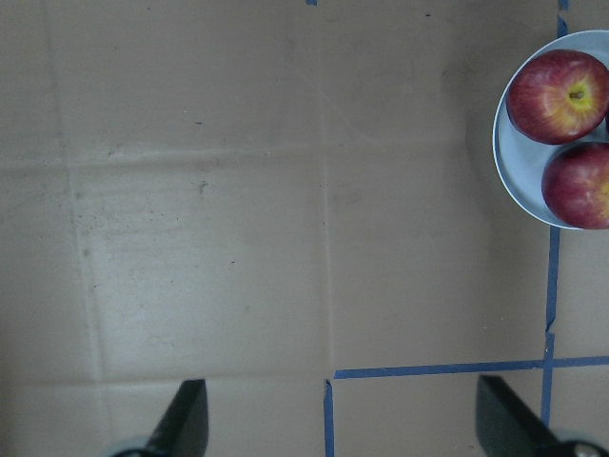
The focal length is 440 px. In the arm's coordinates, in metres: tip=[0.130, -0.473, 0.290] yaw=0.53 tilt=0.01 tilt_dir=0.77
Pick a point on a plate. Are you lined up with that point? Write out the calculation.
Plate: pixel (520, 157)
Going straight down, the gripper lands at: (318, 257)
Offset right in the picture: about 0.200 m
Offset up in the picture: about 0.095 m
Picture right, in the arm's axes = (cos(yaw), sin(yaw)) = (cos(0.53), sin(0.53)) = (0.863, 0.506)
Picture up, in the arm's axes = (-sin(yaw), cos(yaw)) = (-0.506, 0.863)
Move = offset right * picture right + offset up * picture up = 0.200 * (0.863, 0.506) + 0.095 * (-0.506, 0.863) = (0.125, 0.183) m
Goal = tip + move = (0.130, -0.473) + (0.125, 0.183) = (0.255, -0.290) m
Distance to move = sqrt(0.125^2 + 0.183^2) = 0.222 m
Lined up (within 0.02 m)? 0.222 >= 0.02, so no
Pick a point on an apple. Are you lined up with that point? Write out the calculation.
Apple: pixel (557, 102)
Going straight down, the gripper lands at: (318, 257)
Offset right in the picture: about 0.195 m
Offset up in the picture: about 0.135 m
Picture right, in the arm's axes = (cos(yaw), sin(yaw)) = (cos(0.53), sin(0.53)) = (0.863, 0.506)
Picture up, in the arm's axes = (-sin(yaw), cos(yaw)) = (-0.506, 0.863)
Move = offset right * picture right + offset up * picture up = 0.195 * (0.863, 0.506) + 0.135 * (-0.506, 0.863) = (0.100, 0.215) m
Goal = tip + move = (0.130, -0.473) + (0.100, 0.215) = (0.230, -0.258) m
Distance to move = sqrt(0.100^2 + 0.215^2) = 0.237 m
Lined up (within 0.02 m)? 0.237 >= 0.02, so no
